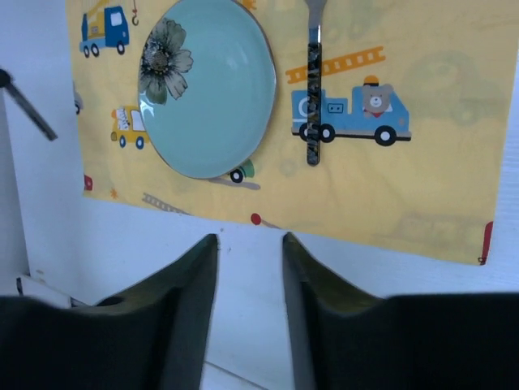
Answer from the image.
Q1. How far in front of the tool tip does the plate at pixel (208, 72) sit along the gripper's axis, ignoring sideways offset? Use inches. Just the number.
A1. 10.3

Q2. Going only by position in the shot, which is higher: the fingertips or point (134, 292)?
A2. the fingertips

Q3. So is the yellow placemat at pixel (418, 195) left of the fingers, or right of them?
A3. right

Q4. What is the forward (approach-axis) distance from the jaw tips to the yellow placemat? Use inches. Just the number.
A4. 4.0

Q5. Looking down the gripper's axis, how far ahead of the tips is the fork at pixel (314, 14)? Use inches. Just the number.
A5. 9.6

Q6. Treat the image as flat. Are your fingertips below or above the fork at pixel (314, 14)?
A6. below

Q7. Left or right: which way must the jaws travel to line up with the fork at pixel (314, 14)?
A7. right

